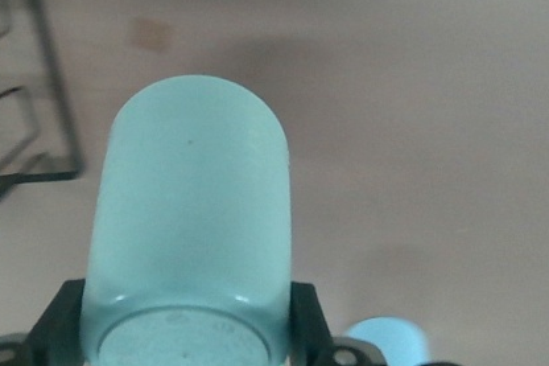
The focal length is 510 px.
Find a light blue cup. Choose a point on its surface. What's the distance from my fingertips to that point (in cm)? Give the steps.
Where the fingertips would meet: pixel (192, 307), depth ≈ 16.4 cm
Light blue cup: pixel (186, 300), depth ≈ 12.4 cm
Ahead = object depth - fingertip depth = 12.4 - 16.4 = -4.0 cm
Right of the fingertips ≈ 0.1 cm
Down from the fingertips ≈ -1.6 cm
Straight-line distance = sqrt(ahead^2 + right^2 + down^2) = sqrt((-4.0)^2 + 0.1^2 + (-1.6)^2) = 4.3 cm
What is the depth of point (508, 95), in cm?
37.7
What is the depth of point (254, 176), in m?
0.155
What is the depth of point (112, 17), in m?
0.389
